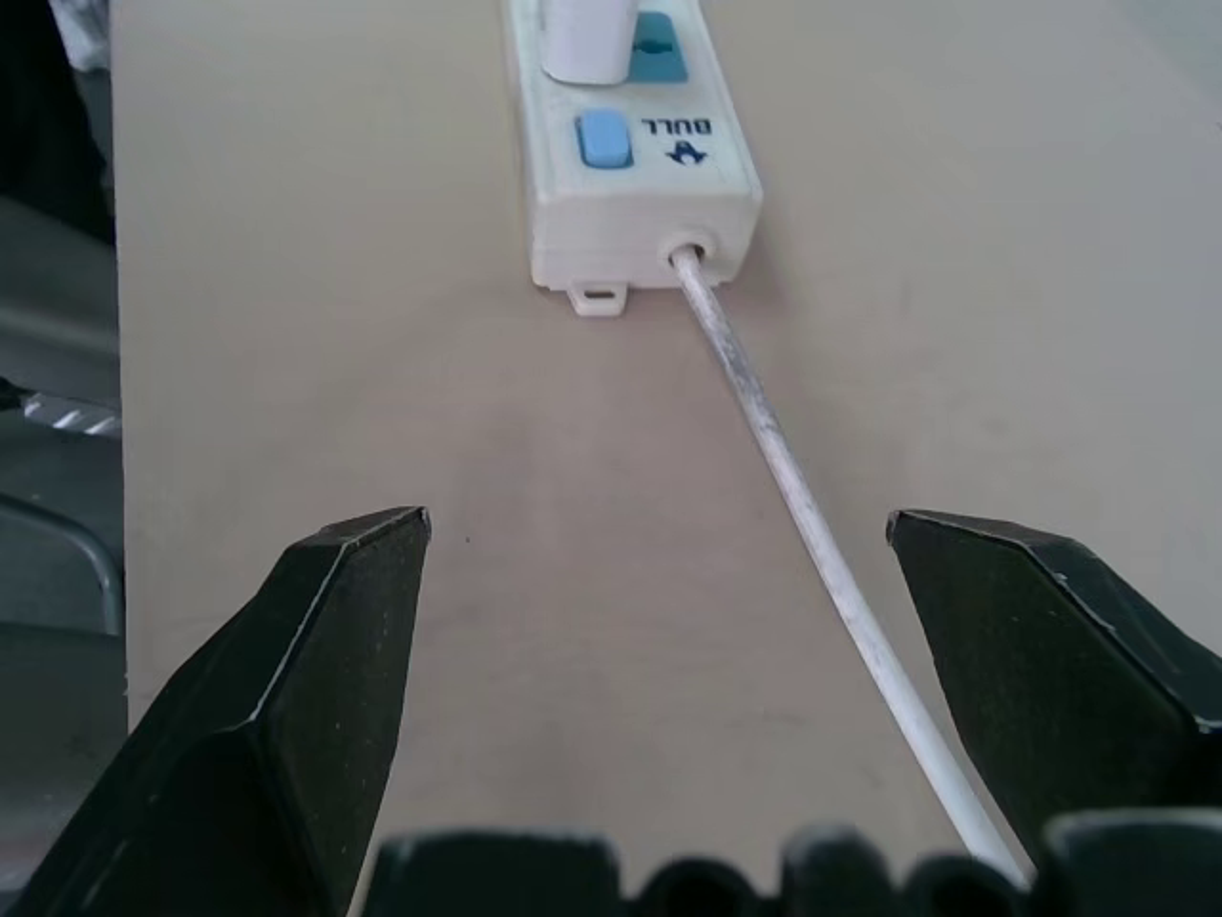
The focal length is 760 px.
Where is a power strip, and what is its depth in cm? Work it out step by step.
Position in the image: (638, 163)
Edges: (523, 162), (743, 139)
Size in the image = √((743 - 523)² + (162 - 139)²) = 221 px
Real size ≈ 5.7 cm
Depth = focal length · real size / size in the image = 760 · 5.7 / 221 = 19.6 cm
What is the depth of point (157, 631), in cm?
15.3
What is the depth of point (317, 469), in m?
0.176
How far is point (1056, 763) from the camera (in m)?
0.070
